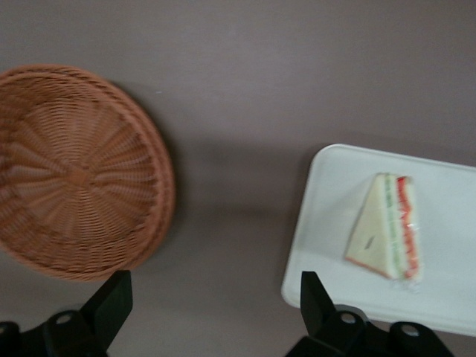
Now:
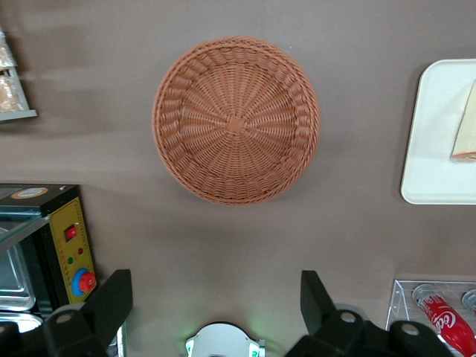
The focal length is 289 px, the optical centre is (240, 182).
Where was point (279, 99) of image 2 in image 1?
[136, 154]
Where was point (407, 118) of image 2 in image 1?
[297, 204]
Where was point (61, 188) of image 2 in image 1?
out of view
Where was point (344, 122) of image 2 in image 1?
[220, 195]
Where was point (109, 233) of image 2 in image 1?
out of view
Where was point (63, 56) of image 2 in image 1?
out of view
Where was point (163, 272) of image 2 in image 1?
out of view
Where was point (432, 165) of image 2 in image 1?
[322, 263]
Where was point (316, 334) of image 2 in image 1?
on the gripper
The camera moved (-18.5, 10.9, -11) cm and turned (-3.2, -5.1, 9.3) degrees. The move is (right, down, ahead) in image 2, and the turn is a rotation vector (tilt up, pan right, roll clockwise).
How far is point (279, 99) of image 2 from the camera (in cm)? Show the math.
Same point in image 1: (136, 154)
Lens distortion: small
Without the rotation = (136, 154) rotated by (3.2, 5.1, -9.3) degrees = (159, 153)
Shift in x = 159 - 279 = -120 px
Pixels from centre = 159 - 240 = -81 px
Depth = (focal length · move right - pixels from centre · move ahead) / shift = (289 · (-18.5) - (-81) · (-11)) / (-120) = (-5346.5 - 891) / (-120) = -6237.5 / (-120) = 52.0 cm
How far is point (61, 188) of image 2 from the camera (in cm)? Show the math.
Same point in image 1: out of view, so can't triangulate
Depth by eye ≈ 59.4 cm
